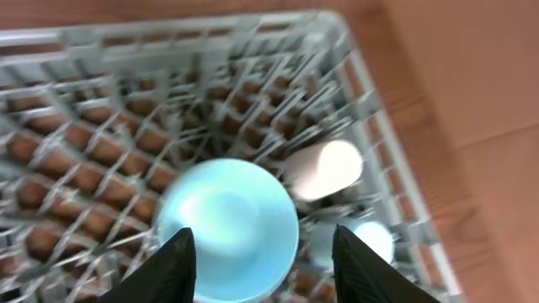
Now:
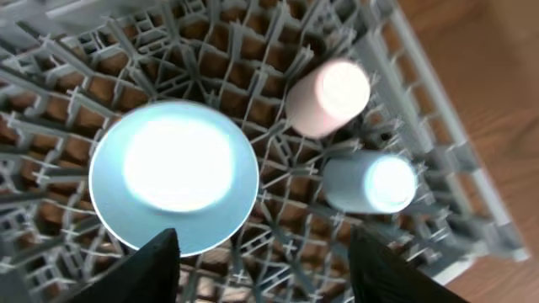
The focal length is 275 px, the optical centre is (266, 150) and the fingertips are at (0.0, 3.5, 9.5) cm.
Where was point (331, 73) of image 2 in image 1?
[331, 149]
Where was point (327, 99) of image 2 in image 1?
[323, 170]
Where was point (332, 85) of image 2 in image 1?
[329, 159]
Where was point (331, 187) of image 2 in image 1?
[317, 246]
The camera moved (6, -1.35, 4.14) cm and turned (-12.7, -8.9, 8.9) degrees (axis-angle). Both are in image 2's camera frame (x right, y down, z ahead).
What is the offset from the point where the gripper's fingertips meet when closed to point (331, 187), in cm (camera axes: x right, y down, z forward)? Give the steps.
In image 1: (317, 246)
Lens distortion: small
Without the rotation = (317, 246) rotated by (12.7, 8.9, -8.9) degrees = (369, 172)
Disparity in x = 369 - 331 = 38 px
Pixels from centre = 369 - 266 = 103 px
Depth = (focal length * move right - pixels from centre * move ahead) / disparity = (275 * 6 - 103 * 4.14) / 38 = (1650 - 426.42) / 38 = 1223.58 / 38 = 32.2 cm
Right of the camera = (x - centre x) * depth / focal length = (331 - 266) * 32.2 / 275 = 7.6 cm
Down from the camera = (y - centre y) * depth / focal length = (187 - 150) * 32.2 / 275 = 4.3 cm
Offset = (right, down, depth) - fingertips = (7.6, 4.3, 32.2) - (0.0, 3.5, 9.5) = (7.6, 0.8, 22.7) cm
Would closing now pinch that exact spot? no
